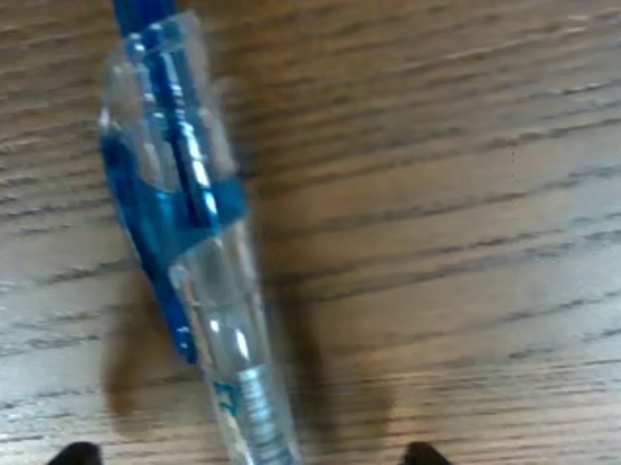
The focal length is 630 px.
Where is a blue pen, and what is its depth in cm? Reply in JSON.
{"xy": [168, 156], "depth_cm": 7.1}
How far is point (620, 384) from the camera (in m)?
0.097
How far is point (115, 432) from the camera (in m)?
0.107
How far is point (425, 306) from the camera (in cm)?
9.2
